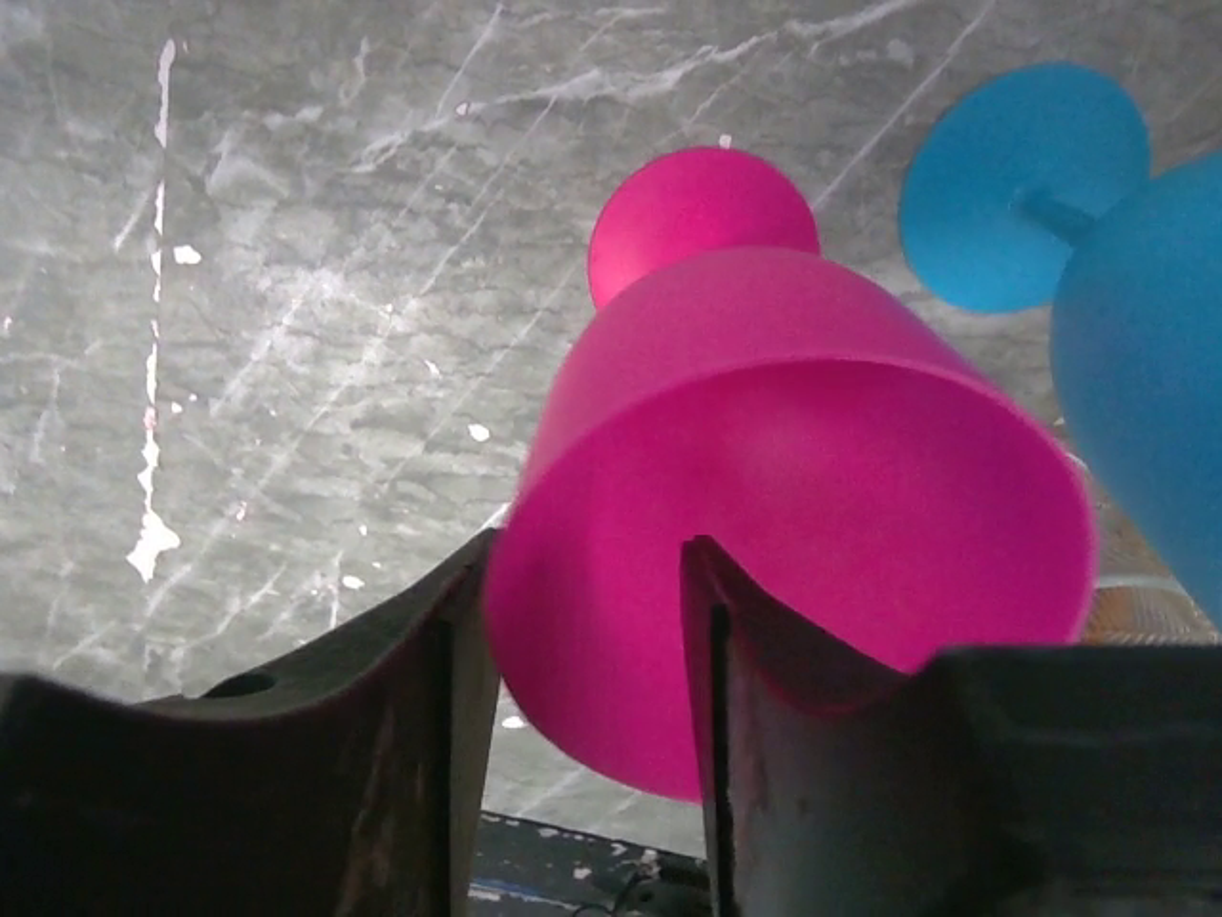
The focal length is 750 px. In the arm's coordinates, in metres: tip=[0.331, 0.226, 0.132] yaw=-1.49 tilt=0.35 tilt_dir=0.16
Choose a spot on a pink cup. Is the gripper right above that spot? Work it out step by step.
Pink cup: at (757, 400)
Going straight down, the gripper lands at: (609, 537)
Offset right in the picture ≈ 0.030 m
Offset up in the picture ≈ 0.019 m
Picture right, in the arm's axes = (cos(yaw), sin(yaw)) = (cos(-1.49), sin(-1.49)) = (0.081, -0.997)
Picture up, in the arm's axes = (-sin(yaw), cos(yaw)) = (0.997, 0.081)
Move = offset right × picture right + offset up × picture up = 0.030 × (0.081, -0.997) + 0.019 × (0.997, 0.081) = (0.021, -0.028) m
Target = tip + move = (0.331, 0.226) + (0.021, -0.028) = (0.352, 0.198) m
Distance to move = √(0.021² + (-0.028)²) = 0.035 m
Lined up (within 0.02 m)? 0.035 ≥ 0.02, so no
